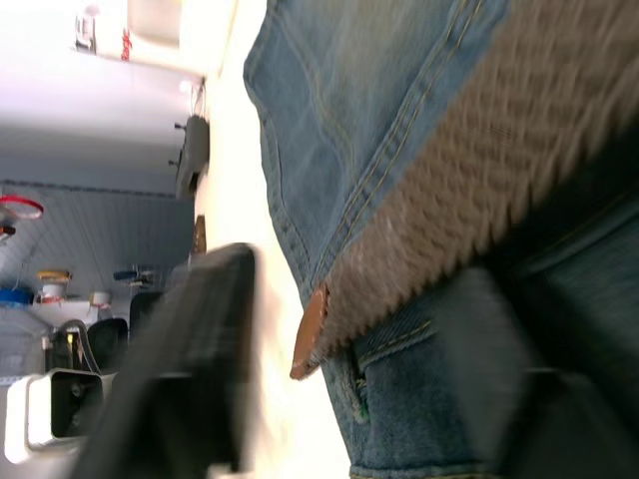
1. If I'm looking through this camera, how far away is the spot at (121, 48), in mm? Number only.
649
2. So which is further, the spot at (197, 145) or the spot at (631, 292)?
spot at (197, 145)
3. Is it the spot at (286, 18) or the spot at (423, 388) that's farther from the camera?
spot at (286, 18)
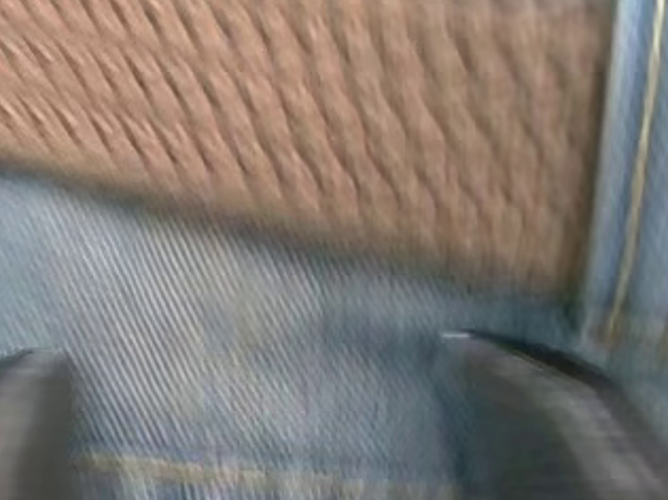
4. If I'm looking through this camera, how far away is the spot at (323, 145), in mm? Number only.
91
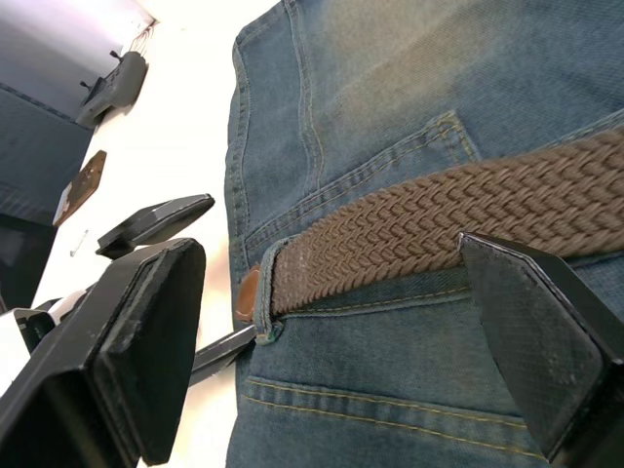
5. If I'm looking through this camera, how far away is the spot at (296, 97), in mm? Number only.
275
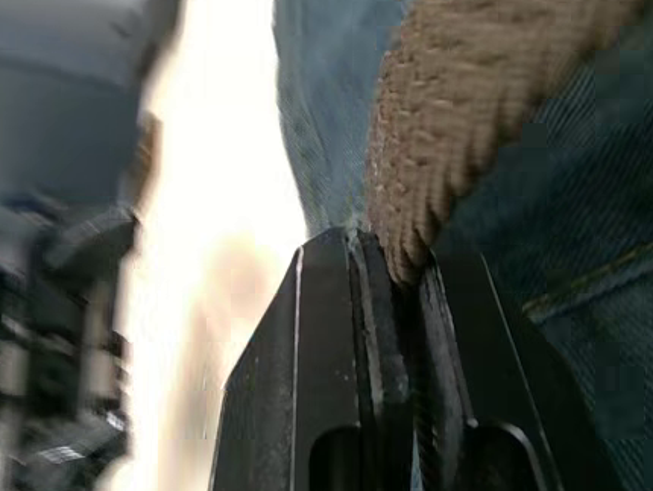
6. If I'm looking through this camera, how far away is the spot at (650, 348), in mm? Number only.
91
